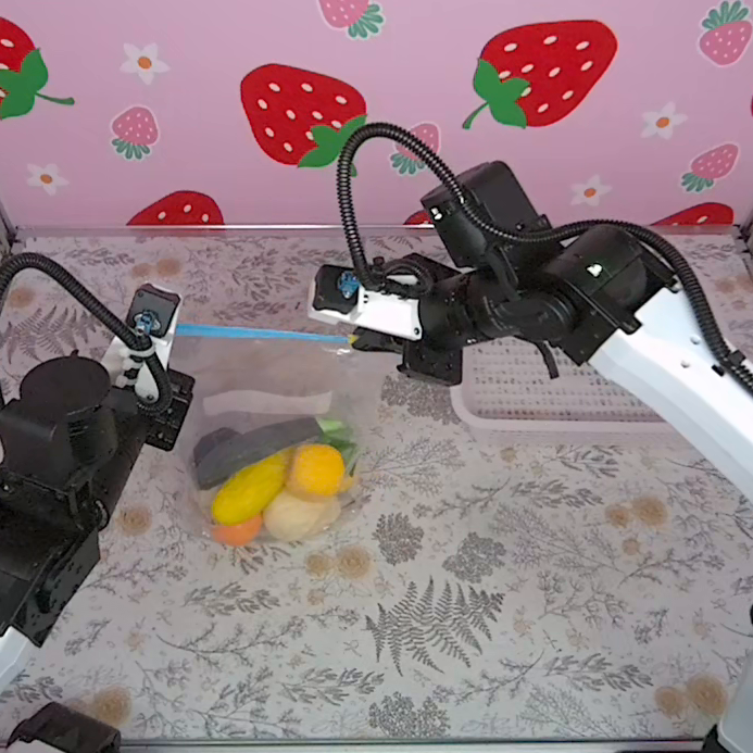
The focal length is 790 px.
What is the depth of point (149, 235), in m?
1.247
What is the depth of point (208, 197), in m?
1.229
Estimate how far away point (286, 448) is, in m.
0.869
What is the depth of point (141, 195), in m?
1.229
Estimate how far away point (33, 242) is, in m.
1.242
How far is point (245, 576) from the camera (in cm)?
90.2
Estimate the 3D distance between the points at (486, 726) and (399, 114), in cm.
76.9
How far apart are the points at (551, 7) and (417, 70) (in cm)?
18.5
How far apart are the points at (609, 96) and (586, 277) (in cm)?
69.1
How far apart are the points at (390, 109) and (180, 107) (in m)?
0.295
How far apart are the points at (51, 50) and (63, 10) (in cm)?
8.2
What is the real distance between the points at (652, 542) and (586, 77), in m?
0.602
